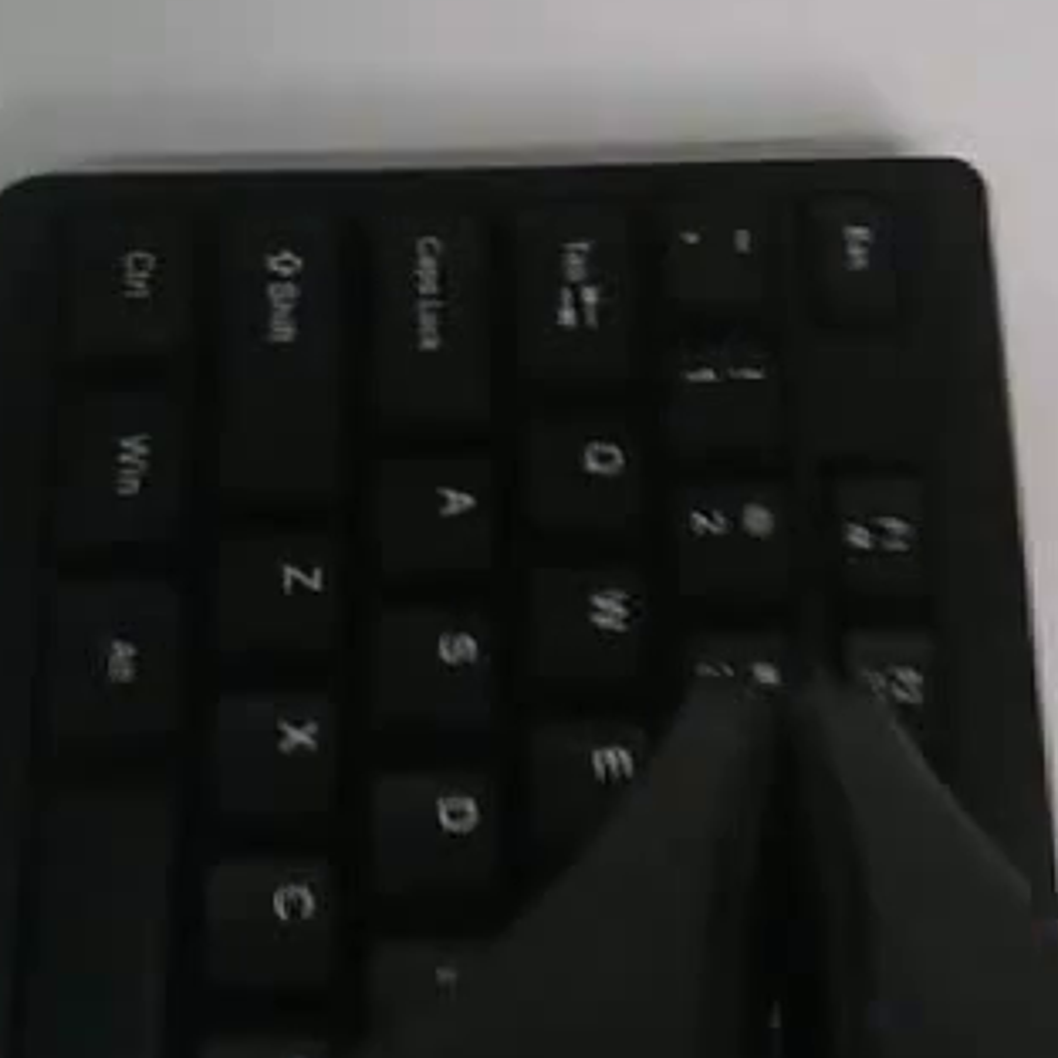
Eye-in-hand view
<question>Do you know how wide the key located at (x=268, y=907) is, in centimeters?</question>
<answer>about 1.5 centimeters</answer>
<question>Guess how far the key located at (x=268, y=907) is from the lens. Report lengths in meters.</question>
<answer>about 0.197 meters</answer>
